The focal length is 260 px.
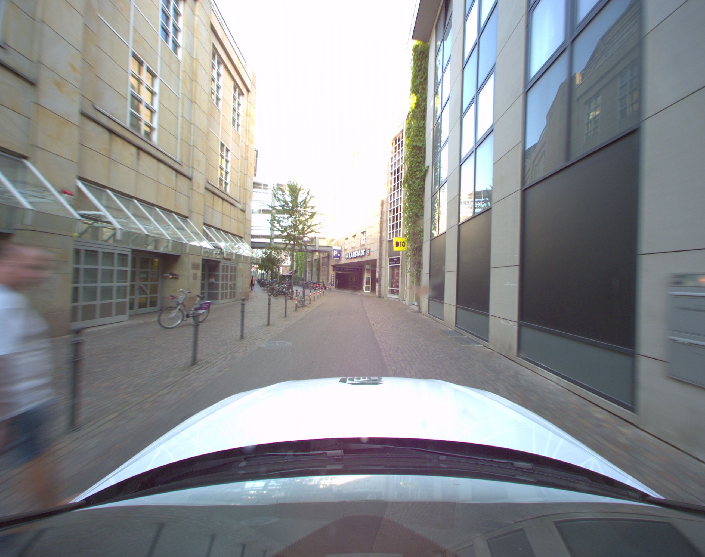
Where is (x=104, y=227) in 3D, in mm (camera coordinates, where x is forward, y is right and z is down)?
(8218, -7890, -1519)

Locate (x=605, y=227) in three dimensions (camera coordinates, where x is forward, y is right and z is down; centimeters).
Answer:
(311, 292, -58)

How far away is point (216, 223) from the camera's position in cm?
1313

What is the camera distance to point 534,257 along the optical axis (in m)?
4.38

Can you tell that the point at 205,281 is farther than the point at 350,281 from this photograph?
No

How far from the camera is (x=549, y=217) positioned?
404cm

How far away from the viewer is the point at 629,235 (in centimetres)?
280

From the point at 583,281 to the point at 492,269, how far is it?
2243 millimetres

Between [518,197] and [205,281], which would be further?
[205,281]

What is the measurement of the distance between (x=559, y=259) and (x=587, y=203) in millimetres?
820

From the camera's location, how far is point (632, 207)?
279cm

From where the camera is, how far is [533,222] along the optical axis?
439 centimetres

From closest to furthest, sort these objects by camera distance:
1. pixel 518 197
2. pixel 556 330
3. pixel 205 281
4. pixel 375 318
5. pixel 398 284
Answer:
pixel 556 330 → pixel 518 197 → pixel 375 318 → pixel 205 281 → pixel 398 284

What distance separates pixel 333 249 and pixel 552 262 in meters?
27.8

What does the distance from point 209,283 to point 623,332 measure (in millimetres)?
15673

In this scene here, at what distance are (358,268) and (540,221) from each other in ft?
104

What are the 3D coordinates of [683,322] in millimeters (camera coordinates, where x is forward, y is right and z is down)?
(2296, 2833, 392)

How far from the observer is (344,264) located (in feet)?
105

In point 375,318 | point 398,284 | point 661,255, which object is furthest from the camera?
point 398,284

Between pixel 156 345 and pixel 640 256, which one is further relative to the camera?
pixel 156 345

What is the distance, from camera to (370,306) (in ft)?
47.8

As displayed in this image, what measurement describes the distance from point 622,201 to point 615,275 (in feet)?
2.65

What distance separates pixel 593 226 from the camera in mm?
3261
